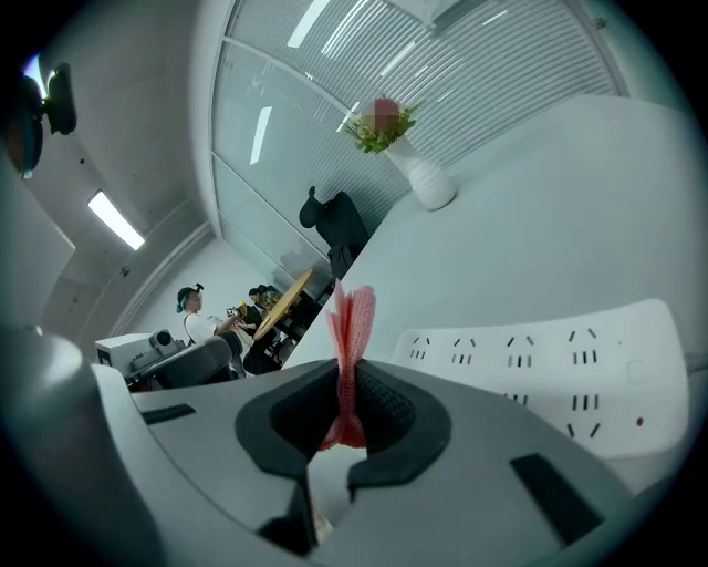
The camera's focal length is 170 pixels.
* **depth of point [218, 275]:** 2.971 meters
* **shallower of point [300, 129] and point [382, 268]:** point [382, 268]
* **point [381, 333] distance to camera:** 0.251 meters
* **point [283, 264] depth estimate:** 2.355 meters
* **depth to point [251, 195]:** 1.523 meters
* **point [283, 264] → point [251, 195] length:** 1.073 meters
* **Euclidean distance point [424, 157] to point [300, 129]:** 0.924 meters
